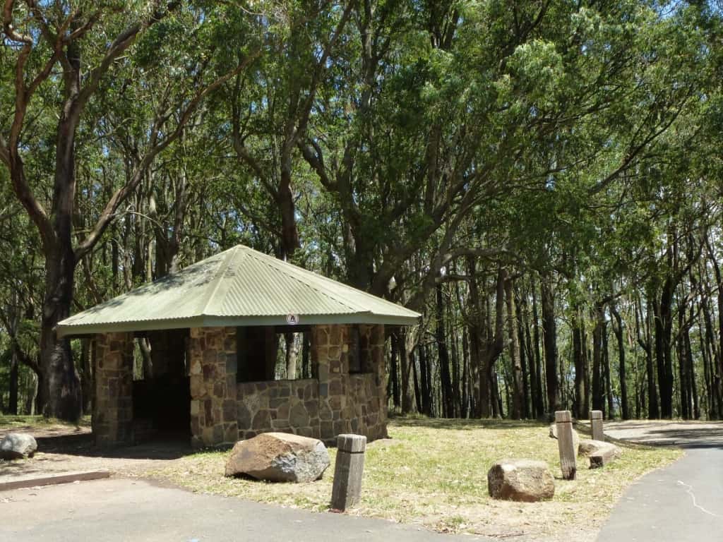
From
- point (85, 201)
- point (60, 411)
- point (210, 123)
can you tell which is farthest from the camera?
point (85, 201)

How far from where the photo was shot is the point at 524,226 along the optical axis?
63.7 feet

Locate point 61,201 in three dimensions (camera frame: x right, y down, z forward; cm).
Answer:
(-766, -178, 1889)

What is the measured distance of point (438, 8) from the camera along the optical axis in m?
20.5

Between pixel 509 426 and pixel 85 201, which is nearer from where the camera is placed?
pixel 509 426

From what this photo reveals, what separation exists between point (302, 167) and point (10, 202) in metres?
10.2

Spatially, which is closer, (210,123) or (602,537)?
(602,537)

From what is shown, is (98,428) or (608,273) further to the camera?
(608,273)

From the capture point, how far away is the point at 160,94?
2025cm

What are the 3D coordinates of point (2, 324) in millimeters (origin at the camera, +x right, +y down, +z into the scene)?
(-17199, 2554, 35406)

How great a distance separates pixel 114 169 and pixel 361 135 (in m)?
11.7

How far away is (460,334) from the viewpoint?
42.1 meters

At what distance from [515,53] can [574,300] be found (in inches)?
243

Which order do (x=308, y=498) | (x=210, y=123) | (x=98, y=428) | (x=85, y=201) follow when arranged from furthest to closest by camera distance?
(x=85, y=201)
(x=210, y=123)
(x=98, y=428)
(x=308, y=498)

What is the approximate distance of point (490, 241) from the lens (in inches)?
907

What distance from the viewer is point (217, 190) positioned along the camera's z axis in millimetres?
25422

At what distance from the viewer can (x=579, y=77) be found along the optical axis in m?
17.7

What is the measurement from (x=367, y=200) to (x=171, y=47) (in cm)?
720

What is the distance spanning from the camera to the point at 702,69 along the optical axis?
18.5 metres

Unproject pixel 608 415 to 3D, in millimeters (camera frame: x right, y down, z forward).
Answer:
(11635, 6789, 34750)

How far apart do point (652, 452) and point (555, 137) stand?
921 cm

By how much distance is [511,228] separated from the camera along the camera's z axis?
20.2 meters

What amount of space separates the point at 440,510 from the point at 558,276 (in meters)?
15.7
